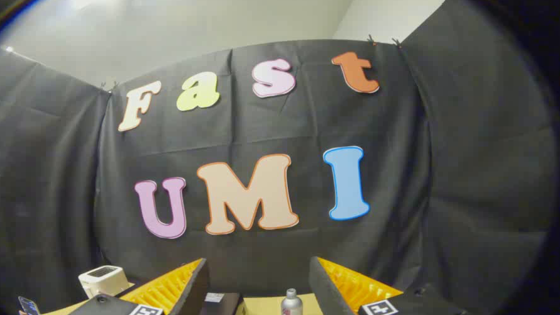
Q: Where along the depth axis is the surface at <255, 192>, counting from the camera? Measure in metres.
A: 0.74 m
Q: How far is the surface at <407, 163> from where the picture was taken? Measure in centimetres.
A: 71 cm
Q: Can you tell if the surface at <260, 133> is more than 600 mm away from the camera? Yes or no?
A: Yes
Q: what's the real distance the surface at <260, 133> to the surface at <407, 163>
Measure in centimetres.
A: 60 cm
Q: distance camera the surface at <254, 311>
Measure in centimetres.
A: 53 cm
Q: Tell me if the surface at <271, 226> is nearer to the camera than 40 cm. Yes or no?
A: No
